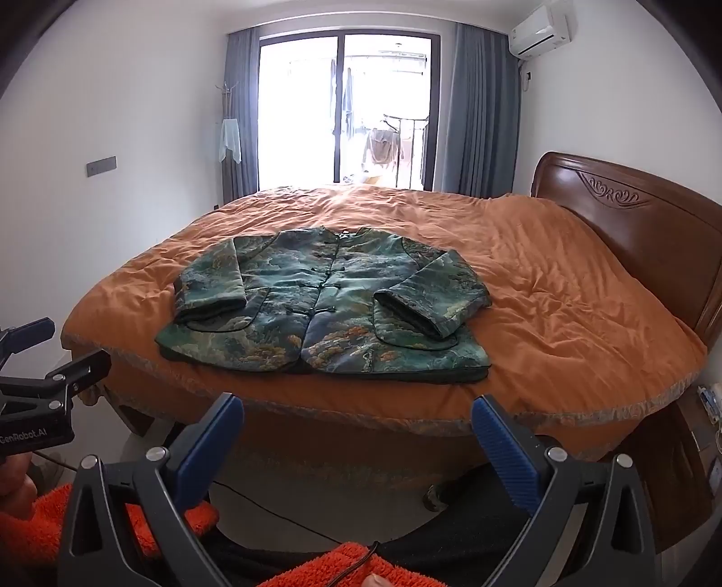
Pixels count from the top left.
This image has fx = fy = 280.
the green patterned jacket @ (x=325, y=307) depth value (cm): 47.5
spatial distance point (x=231, y=132) to point (x=177, y=109) (cm): 69.7
depth at point (x=302, y=418) (cm): 39.0
